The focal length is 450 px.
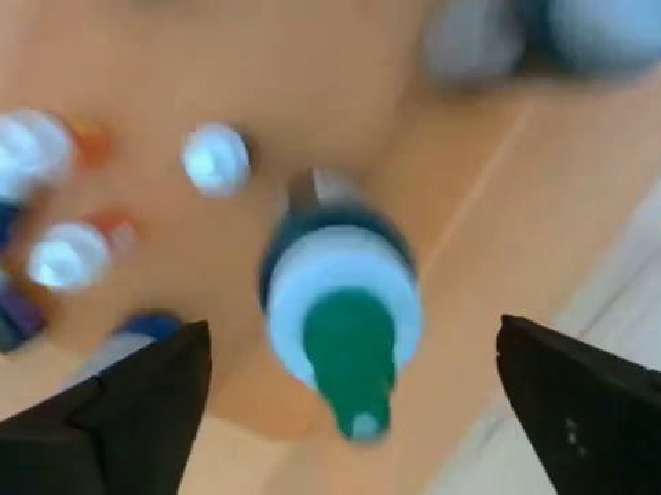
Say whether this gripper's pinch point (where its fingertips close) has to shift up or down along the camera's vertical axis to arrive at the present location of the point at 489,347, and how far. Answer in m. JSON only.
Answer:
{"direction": "down", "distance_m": 0.021}

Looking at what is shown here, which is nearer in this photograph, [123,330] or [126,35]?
[126,35]

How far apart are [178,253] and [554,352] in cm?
13.2

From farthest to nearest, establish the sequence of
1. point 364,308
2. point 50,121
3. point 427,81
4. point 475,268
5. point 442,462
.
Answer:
point 442,462 → point 475,268 → point 427,81 → point 50,121 → point 364,308

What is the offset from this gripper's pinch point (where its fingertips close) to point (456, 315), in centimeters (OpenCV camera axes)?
(4.6, 0.7, 7.3)

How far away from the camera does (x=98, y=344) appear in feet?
0.58

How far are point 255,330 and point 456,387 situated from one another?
8.9 centimetres

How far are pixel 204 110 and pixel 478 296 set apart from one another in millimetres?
126

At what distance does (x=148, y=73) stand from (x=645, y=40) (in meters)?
0.14

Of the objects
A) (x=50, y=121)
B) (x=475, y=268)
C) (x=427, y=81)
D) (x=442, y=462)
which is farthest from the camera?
(x=442, y=462)

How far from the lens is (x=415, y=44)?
5.99 inches

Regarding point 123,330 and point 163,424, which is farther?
point 123,330

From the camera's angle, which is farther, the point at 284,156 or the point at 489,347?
the point at 489,347

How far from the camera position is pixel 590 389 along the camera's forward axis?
0.08 m

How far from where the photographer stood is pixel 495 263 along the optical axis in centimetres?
17.7

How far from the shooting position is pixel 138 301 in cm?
17.3

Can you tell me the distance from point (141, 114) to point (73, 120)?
2.4cm

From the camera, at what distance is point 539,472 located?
208 mm

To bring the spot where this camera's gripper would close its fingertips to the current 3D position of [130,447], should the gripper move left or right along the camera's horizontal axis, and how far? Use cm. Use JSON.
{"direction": "left", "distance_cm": 3.5}

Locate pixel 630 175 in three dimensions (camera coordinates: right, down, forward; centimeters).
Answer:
(11.1, -2.7, 17.0)

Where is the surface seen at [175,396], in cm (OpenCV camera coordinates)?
(-2.9, 2.8, 8.2)

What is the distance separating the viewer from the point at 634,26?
0.07 meters

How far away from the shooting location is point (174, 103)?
6.02 inches

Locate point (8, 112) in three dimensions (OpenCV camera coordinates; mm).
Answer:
(-113, -48, 150)

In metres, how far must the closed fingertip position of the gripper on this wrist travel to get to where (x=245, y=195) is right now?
0.08

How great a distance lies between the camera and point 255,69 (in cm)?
15.1

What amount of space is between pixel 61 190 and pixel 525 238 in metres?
0.18
